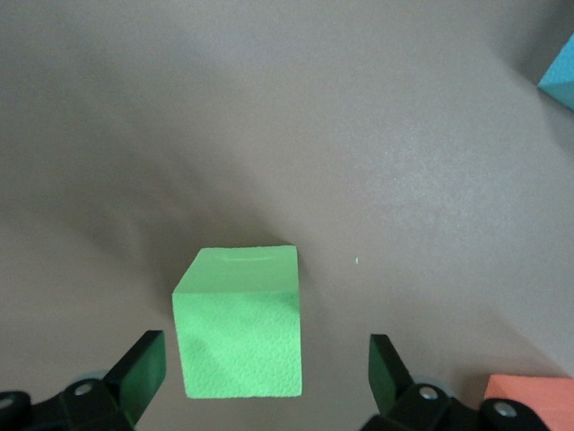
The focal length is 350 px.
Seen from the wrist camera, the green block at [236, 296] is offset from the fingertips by 1.4 centimeters left.
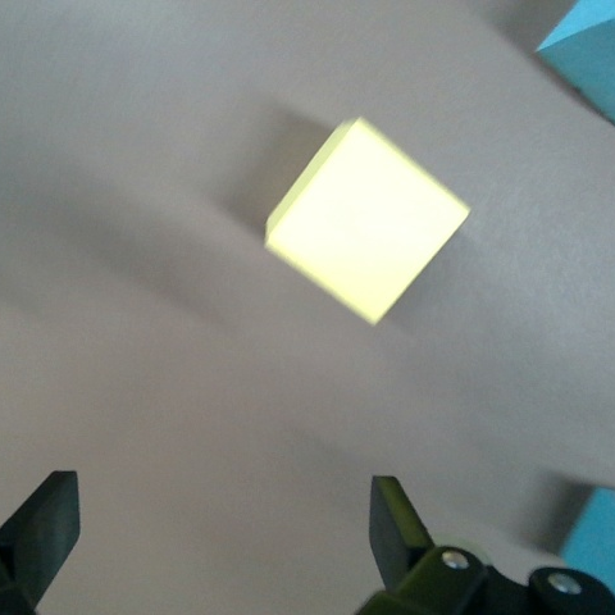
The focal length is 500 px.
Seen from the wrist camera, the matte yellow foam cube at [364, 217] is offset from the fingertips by 5.5 centimeters right.
